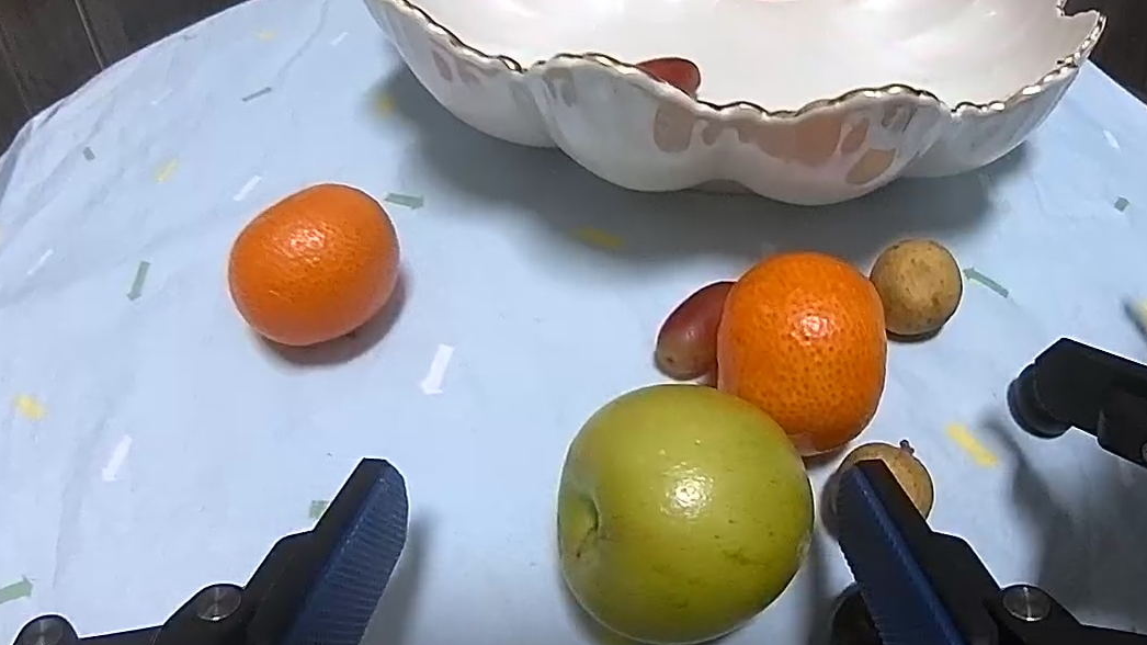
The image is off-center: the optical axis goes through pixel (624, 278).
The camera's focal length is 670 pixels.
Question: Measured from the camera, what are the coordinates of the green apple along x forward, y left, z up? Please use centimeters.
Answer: [10.1, -1.0, -3.2]

